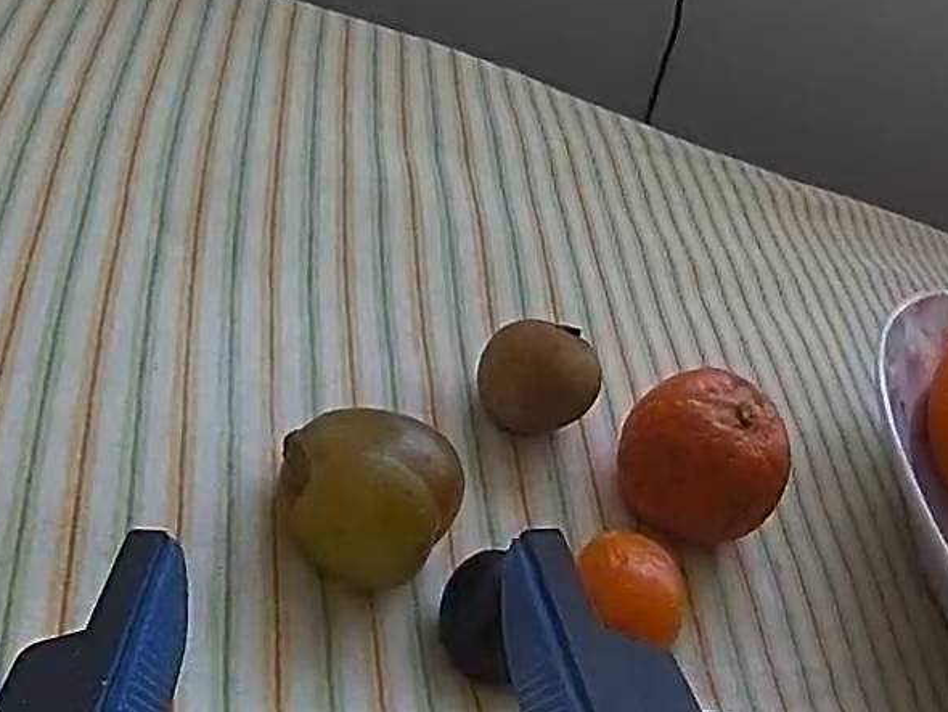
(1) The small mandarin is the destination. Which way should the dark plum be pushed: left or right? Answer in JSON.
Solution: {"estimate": "right"}
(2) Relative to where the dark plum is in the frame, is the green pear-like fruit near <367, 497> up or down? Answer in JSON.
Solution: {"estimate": "up"}
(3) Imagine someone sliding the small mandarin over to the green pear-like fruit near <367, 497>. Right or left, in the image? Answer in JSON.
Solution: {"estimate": "left"}
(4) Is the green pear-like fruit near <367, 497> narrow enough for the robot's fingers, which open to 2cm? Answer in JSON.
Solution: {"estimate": false}
